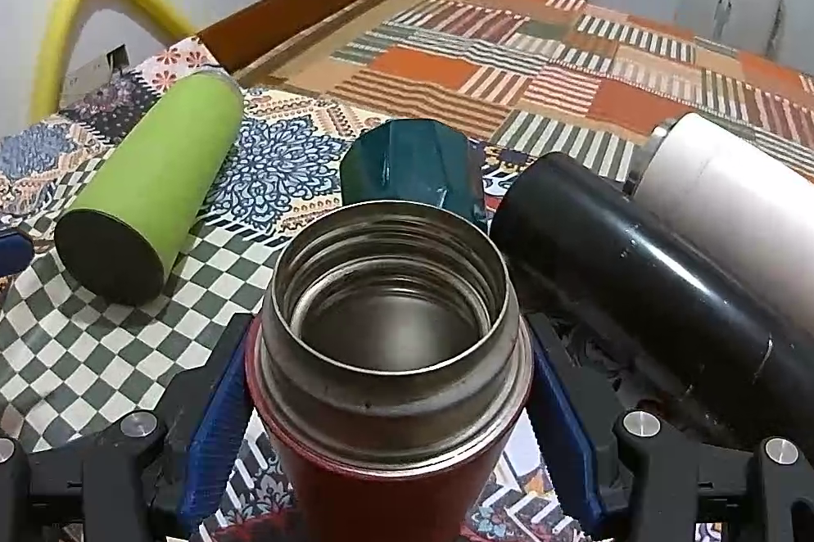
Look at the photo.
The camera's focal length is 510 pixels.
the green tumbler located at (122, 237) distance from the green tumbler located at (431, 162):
0.150 m
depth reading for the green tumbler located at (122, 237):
0.218 m
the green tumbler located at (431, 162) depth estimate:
0.227 m
